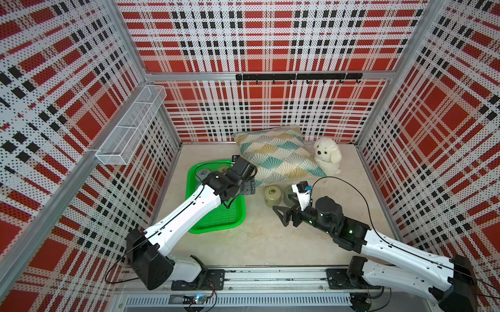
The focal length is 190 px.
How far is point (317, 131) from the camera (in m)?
1.239
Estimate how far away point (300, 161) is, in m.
0.947
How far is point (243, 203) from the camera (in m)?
0.882
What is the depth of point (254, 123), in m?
1.197
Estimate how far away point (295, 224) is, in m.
0.633
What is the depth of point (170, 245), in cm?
42.9
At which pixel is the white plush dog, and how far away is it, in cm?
(327, 154), 93.8 cm
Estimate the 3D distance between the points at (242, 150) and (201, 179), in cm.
52.5
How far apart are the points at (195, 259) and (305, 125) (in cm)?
93.5
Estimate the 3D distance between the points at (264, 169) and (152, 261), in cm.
61.3
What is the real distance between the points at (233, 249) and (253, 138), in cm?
55.8
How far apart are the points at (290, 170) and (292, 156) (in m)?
0.072
